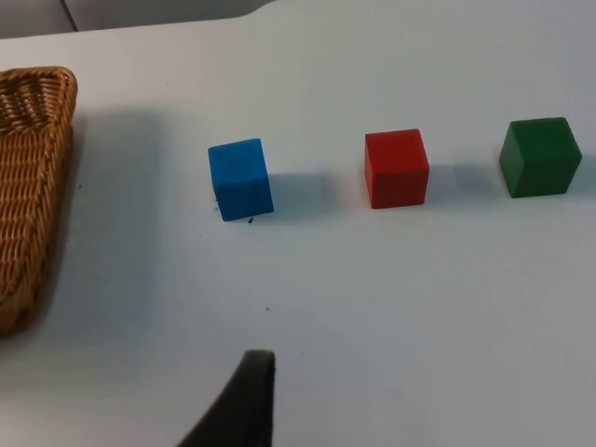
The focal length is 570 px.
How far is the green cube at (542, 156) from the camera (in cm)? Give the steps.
True size: about 7.4 cm
Edge pixels: (498, 161), (581, 153)
Apparent size = sqrt((581 - 498)^2 + (161 - 153)^2) = 83 px
Depth = focal length * true size / apparent size = 570 * 7.4 / 83 = 50.8 cm
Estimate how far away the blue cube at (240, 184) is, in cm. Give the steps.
True size: about 6.9 cm
Edge pixels: (232, 142), (247, 217)
Apparent size = sqrt((247 - 232)^2 + (217 - 142)^2) = 76 px
Depth = focal length * true size / apparent size = 570 * 6.9 / 76 = 51.8 cm
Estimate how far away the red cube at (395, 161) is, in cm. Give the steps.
True size: about 6.6 cm
Edge pixels: (392, 131), (400, 206)
Apparent size = sqrt((400 - 392)^2 + (206 - 131)^2) = 75 px
Depth = focal length * true size / apparent size = 570 * 6.6 / 75 = 50.2 cm
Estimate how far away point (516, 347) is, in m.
0.429
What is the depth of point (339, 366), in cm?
43.2
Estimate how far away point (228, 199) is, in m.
0.499
